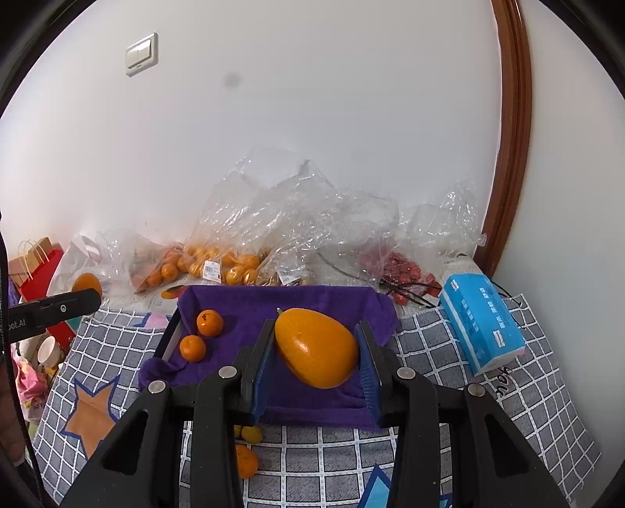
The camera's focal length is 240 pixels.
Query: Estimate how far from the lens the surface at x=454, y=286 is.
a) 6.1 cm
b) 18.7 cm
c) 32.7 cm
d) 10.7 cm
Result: c
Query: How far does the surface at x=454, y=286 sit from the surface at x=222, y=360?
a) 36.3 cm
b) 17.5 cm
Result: a
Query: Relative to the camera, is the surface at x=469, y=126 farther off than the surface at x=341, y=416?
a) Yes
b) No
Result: a
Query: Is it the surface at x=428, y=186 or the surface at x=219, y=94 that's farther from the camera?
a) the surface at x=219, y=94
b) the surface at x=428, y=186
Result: b
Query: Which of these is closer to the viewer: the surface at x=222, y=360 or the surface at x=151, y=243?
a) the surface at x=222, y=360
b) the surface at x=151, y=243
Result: a
